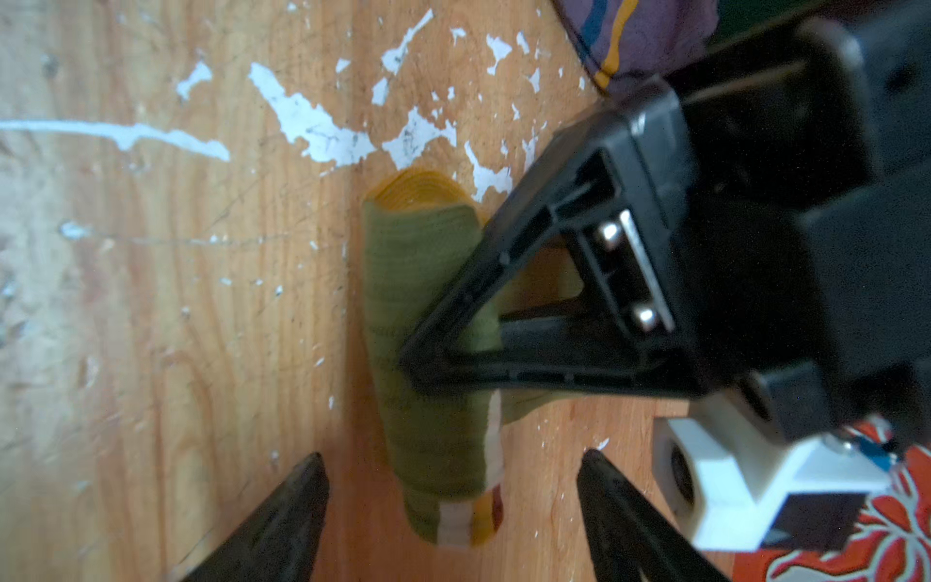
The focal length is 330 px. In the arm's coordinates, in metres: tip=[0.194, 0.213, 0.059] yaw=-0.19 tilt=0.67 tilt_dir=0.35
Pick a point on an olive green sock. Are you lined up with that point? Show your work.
Olive green sock: at (423, 312)
Spot straight below the gripper: (436, 450)
Gap right in the picture ≈ -0.003 m
Gap up in the picture ≈ 0.041 m
Picture right, in the arm's axes = (cos(yaw), sin(yaw)) = (cos(-0.19), sin(-0.19)) = (0.982, -0.189)
Picture up, in the arm's axes = (-sin(yaw), cos(yaw)) = (0.189, 0.982)
Move = gap right * picture right + gap up * picture up = -0.003 * (0.982, -0.189) + 0.041 * (0.189, 0.982) = (0.005, 0.041) m
Target = tip + move = (0.194, 0.213) + (0.005, 0.041) = (0.199, 0.254) m
Length of the move = sqrt(0.005^2 + 0.041^2) = 0.041 m
Lined up (within 0.02 m)? 0.041 >= 0.02, so no
